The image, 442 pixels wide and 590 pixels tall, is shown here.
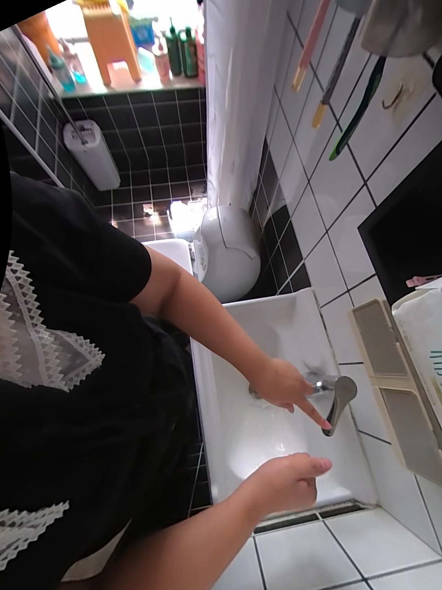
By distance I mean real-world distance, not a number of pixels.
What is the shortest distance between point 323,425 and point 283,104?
876 millimetres

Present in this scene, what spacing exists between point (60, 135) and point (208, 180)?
3.565ft

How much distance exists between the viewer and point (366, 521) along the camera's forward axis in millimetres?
468

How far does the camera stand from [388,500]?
1.636 ft

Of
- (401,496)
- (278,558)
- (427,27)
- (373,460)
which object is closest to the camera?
(427,27)

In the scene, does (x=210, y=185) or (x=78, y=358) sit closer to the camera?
(x=78, y=358)

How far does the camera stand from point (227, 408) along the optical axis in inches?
27.95

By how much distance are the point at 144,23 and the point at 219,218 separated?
1.343m

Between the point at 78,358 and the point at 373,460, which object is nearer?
the point at 78,358

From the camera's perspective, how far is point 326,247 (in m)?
0.697

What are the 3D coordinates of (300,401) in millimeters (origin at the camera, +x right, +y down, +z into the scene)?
(151, 200, 437)

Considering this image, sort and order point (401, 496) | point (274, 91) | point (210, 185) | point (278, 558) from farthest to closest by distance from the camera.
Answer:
point (210, 185)
point (274, 91)
point (401, 496)
point (278, 558)

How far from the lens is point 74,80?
1296 millimetres

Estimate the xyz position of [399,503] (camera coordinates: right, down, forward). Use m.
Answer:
(0.372, 0.434, 0.484)

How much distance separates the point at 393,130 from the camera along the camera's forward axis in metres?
0.321

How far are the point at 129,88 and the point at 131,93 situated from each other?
24 mm

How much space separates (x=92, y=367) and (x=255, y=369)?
0.266m

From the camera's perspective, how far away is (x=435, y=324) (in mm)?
201

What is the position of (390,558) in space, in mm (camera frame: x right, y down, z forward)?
(278, 431, 382)

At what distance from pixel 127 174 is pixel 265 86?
1445 mm

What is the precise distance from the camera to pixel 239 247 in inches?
33.12

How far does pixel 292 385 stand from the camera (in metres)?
0.426
